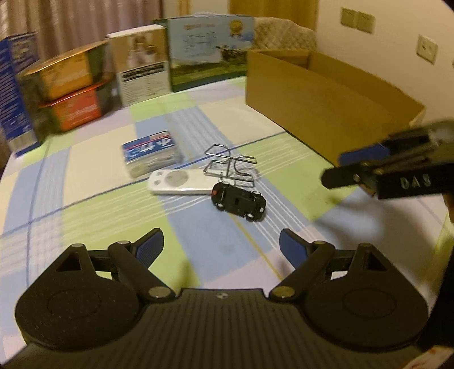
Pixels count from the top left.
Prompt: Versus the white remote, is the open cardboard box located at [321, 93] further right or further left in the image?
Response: Right.

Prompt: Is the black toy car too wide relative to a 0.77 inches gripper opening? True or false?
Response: True.

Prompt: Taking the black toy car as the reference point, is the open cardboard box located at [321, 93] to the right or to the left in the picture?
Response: Right.

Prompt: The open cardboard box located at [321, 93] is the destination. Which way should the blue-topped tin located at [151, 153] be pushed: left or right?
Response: Right.

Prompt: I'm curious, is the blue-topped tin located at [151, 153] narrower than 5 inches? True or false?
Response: True.

